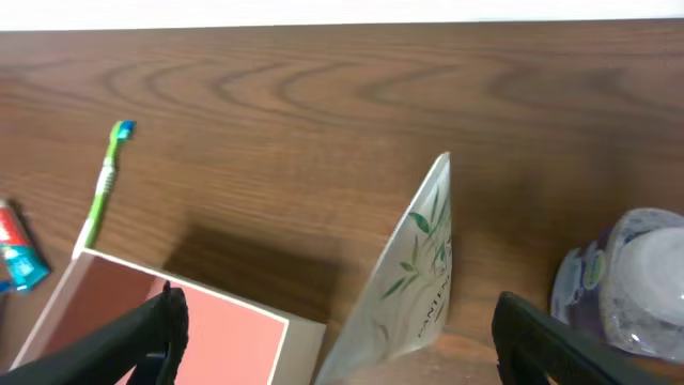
Query: Tell me the gap between the fingertips and the red-and-teal Colgate toothpaste tube. Report lengths in mm. Tell me briefly.
Result: About 450 mm from the red-and-teal Colgate toothpaste tube.
